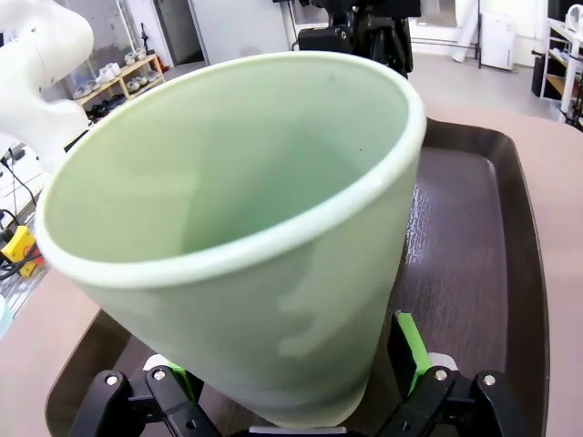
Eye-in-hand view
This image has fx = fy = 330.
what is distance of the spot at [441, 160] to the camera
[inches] 11.8 inches
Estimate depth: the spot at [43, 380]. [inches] 7.7 inches
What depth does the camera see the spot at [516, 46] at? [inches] 97.9 inches
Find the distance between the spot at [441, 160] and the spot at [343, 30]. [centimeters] 17.1 centimeters
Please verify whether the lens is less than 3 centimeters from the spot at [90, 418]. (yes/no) no
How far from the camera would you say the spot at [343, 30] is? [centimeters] 18.5 centimeters
